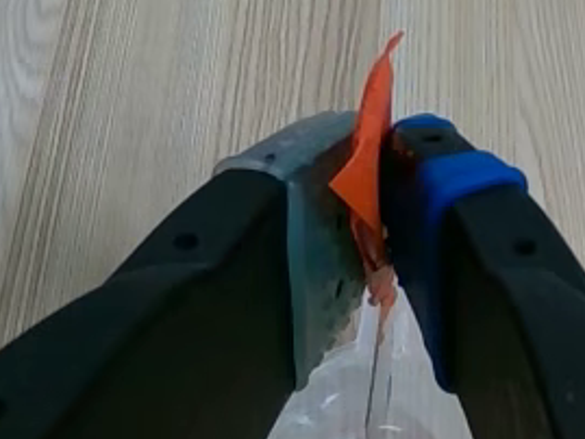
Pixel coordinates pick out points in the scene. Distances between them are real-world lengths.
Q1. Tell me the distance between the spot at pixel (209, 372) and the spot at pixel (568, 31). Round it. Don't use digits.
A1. forty-two centimetres

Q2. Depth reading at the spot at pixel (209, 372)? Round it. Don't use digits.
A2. nine centimetres

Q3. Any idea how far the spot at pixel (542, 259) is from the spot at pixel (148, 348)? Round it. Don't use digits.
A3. four centimetres

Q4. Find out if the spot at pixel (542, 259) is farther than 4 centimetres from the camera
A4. yes

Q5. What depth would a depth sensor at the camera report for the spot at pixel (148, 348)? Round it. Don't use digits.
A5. eight centimetres

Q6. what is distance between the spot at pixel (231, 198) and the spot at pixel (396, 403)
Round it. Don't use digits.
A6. thirty-one centimetres

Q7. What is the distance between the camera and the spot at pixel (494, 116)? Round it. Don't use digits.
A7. forty-four centimetres

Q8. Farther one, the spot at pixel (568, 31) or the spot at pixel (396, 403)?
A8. the spot at pixel (568, 31)

